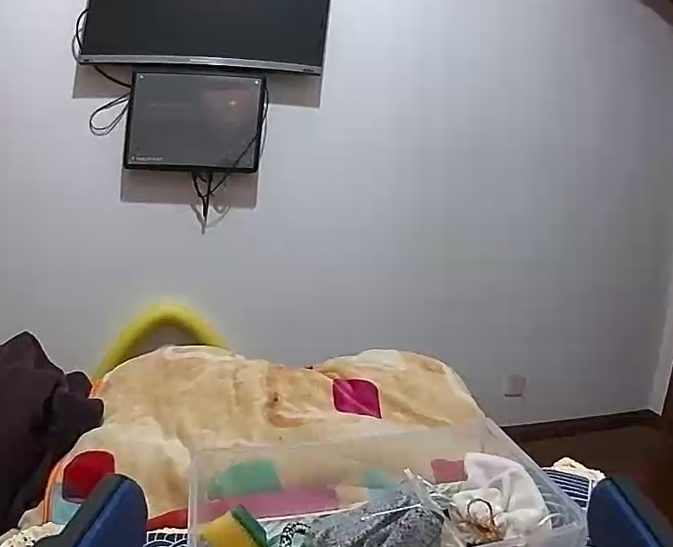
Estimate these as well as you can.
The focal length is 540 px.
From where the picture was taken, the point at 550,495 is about 33.4 centimetres away.
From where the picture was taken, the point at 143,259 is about 155.7 centimetres away.
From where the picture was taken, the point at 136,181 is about 151.5 centimetres away.
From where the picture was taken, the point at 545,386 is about 203.8 centimetres away.
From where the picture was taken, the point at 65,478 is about 63.1 centimetres away.
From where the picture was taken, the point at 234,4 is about 144.1 centimetres away.
